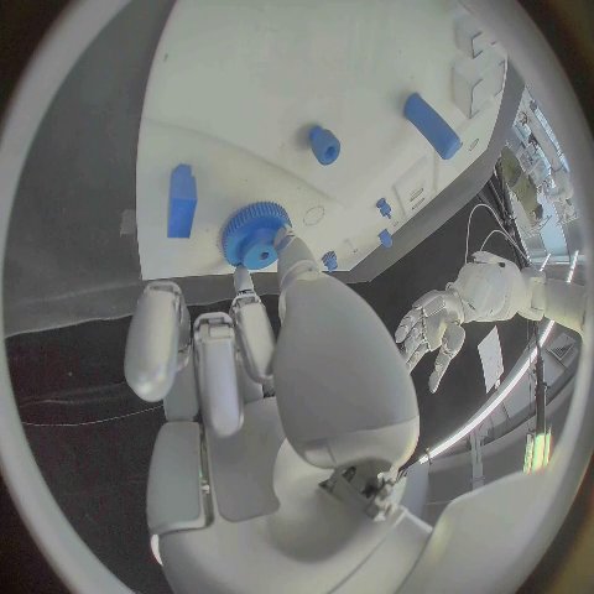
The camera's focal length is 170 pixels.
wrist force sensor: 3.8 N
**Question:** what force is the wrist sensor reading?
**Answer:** 3.8 N

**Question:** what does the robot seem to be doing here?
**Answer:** it seems to be handling a part on a white board with its fingers.

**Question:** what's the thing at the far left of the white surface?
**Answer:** it's a blue block-shaped piece.

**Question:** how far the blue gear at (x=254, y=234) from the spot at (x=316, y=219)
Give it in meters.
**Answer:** 0.074

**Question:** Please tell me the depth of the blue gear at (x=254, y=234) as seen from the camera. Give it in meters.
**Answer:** 0.115

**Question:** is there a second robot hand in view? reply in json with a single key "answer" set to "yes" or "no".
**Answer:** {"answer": "yes"}

